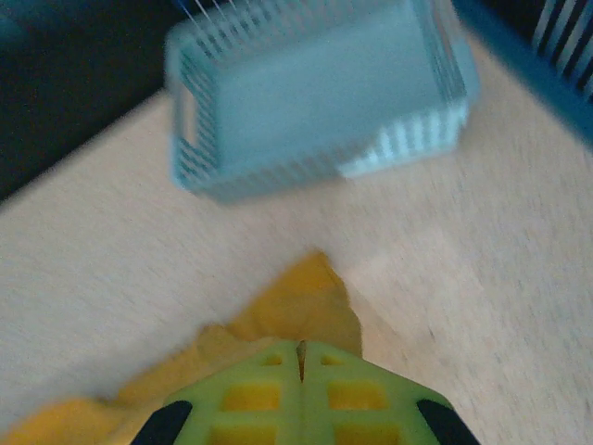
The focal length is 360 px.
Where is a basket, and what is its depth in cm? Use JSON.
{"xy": [315, 93], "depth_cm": 43.7}
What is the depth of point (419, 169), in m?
0.372
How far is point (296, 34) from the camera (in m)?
0.448
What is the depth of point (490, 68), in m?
0.378
